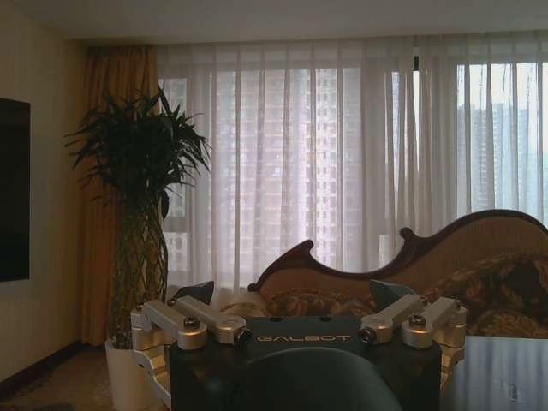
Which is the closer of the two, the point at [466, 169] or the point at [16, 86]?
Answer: the point at [16, 86]
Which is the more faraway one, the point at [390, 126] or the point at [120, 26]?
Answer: the point at [390, 126]
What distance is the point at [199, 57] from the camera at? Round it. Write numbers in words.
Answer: two hundred sixty-one centimetres
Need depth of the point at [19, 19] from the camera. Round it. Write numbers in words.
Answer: one hundred ninety-seven centimetres
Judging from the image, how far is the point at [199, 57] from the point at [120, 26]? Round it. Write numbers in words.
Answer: sixty-two centimetres
